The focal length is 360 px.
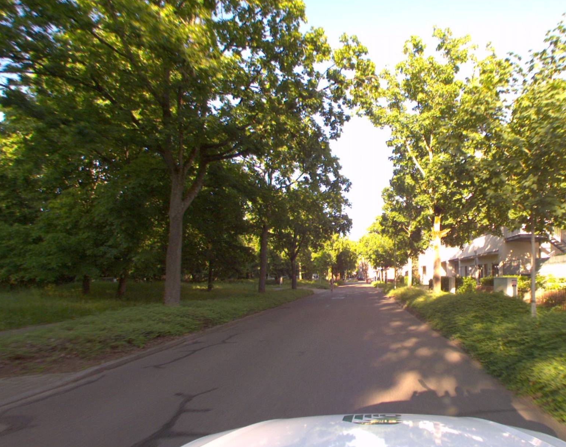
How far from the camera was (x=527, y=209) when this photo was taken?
7.12m

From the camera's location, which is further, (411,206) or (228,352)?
(411,206)

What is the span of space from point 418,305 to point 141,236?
12.3m

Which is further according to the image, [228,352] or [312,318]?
[312,318]

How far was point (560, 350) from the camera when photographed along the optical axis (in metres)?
3.72

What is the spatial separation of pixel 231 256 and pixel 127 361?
25.1m

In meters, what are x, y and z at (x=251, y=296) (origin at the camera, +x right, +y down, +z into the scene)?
(-1.61, 4.05, 20.67)

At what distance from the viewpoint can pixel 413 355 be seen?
636cm

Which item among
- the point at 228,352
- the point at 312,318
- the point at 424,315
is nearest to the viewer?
the point at 228,352

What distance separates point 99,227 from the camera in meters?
20.4

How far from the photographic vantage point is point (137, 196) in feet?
58.1

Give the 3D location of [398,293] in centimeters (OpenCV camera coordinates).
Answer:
(860, 511, 2539)

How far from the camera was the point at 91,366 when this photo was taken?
7.06 meters

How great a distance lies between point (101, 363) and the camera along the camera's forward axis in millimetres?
7229

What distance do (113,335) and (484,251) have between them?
28.9 metres

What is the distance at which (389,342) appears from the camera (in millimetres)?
7726

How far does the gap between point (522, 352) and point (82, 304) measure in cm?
1656

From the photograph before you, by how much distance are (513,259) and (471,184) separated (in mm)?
20402

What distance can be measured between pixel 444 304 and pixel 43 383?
998cm

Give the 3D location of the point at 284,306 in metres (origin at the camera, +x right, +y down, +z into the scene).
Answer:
(0.19, 4.79, 21.06)

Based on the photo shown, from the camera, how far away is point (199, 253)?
103 feet

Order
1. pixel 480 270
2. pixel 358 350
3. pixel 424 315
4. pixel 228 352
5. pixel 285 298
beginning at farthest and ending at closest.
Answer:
1. pixel 480 270
2. pixel 285 298
3. pixel 424 315
4. pixel 228 352
5. pixel 358 350

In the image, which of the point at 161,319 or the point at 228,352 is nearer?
the point at 228,352
